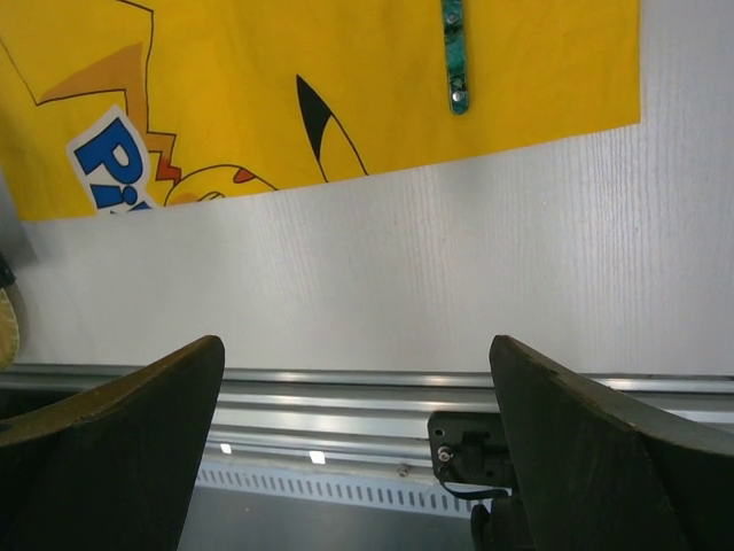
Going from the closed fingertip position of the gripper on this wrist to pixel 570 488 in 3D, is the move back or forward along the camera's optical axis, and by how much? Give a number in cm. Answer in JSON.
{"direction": "back", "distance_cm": 5.6}

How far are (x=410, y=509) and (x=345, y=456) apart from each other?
0.082 meters

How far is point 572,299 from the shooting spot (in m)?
0.327

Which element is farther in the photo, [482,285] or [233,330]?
[233,330]

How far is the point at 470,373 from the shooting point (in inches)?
14.81

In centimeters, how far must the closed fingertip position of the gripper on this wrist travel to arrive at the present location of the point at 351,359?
25.9

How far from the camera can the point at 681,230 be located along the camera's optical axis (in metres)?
0.291

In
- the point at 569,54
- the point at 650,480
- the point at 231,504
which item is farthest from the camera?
the point at 231,504

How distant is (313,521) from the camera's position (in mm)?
487

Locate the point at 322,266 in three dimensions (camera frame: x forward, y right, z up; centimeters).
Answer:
(37.7, -3.7, 1.0)

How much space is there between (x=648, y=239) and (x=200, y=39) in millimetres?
352

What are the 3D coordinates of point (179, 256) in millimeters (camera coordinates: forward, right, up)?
(416, -174, 21)

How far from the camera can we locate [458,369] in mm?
375

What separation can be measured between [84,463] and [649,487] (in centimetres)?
9.1

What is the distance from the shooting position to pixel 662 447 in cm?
6.5

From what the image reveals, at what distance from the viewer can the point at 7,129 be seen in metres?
0.418

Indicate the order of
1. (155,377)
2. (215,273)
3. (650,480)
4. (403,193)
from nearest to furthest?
(650,480) → (155,377) → (403,193) → (215,273)

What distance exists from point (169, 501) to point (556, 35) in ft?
1.010

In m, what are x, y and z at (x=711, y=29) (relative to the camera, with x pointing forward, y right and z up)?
(0.251, 0.194, 0.141)

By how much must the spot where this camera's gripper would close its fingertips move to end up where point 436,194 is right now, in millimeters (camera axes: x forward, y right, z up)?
(179, 54, 82)

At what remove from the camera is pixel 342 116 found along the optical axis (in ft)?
1.068

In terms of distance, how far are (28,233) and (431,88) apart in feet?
1.427

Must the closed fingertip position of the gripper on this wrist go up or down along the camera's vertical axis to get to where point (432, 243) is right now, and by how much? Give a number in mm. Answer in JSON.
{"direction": "up", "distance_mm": 47}

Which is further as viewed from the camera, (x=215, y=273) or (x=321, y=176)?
(x=215, y=273)

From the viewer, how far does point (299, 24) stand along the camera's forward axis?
311 mm

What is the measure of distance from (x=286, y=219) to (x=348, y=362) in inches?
5.40
